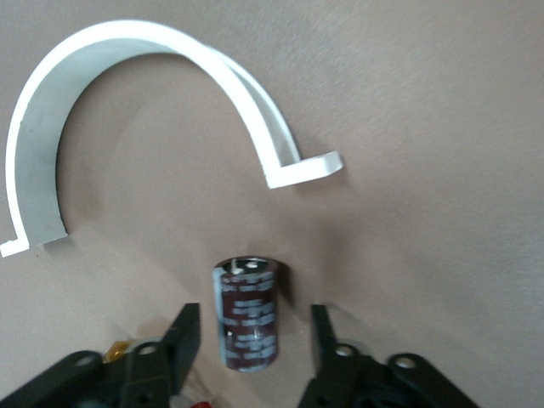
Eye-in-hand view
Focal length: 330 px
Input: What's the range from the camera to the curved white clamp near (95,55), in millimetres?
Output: 160 mm.
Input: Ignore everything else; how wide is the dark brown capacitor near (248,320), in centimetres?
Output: 2.8 cm.
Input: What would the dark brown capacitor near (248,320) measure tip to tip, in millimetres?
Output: 52 mm.
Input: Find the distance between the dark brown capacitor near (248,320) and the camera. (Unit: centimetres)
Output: 14.7 cm.
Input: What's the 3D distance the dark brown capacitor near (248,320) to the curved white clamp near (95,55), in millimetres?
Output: 146 mm.
